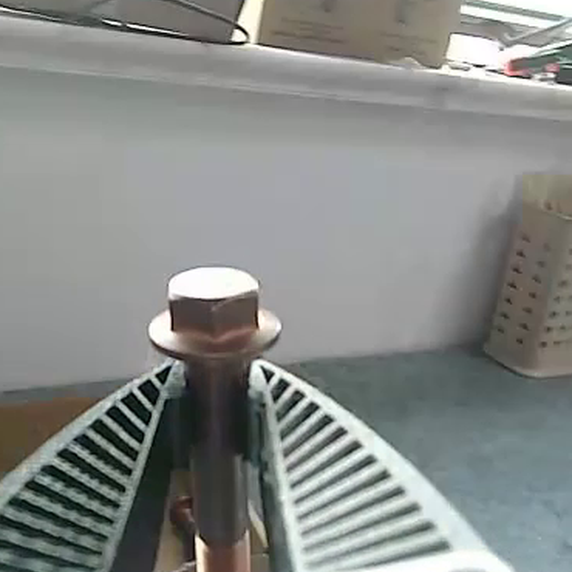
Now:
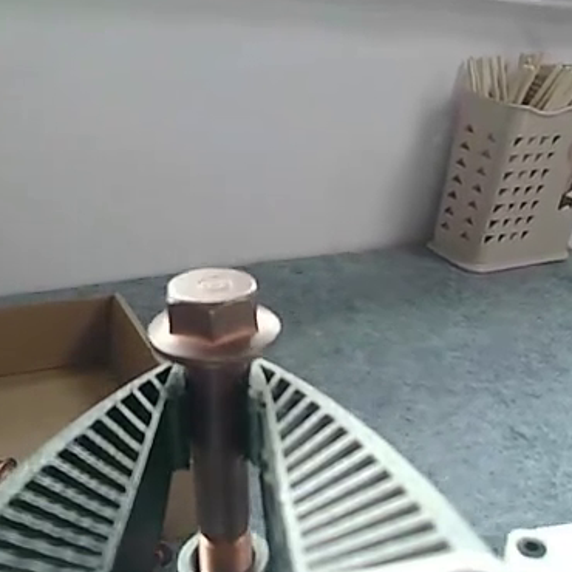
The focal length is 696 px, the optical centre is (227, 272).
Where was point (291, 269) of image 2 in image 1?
[348, 368]
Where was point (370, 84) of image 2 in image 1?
[427, 193]
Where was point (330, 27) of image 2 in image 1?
[389, 142]
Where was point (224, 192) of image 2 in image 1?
[285, 291]
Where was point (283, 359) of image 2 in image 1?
hidden
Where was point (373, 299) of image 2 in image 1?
[427, 400]
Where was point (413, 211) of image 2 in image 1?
[469, 313]
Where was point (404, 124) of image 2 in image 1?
[460, 231]
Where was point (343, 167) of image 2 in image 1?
[400, 270]
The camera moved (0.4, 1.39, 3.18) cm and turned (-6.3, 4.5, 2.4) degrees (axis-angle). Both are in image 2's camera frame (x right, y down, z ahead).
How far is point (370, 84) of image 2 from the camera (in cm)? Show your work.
In image 1: (427, 193)
Lens distortion: small
Without the rotation = (427, 193) rotated by (6.3, -4.5, -2.4) degrees = (367, 109)
Disparity in y = 109 - 84 = 25 px
Pixels from centre = 109 - 272 = -163 px
Depth = (focal length * move down - pixels from centre * move ahead) / disparity = (696 * 1.39 - (-163) * 3.18) / 25 = (967.44 - (-518.34)) / 25 = 1485.78 / 25 = 59.4 cm
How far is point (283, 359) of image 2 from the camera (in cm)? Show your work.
In image 1: hidden, so can't triangulate
Depth by eye: about 48.3 cm
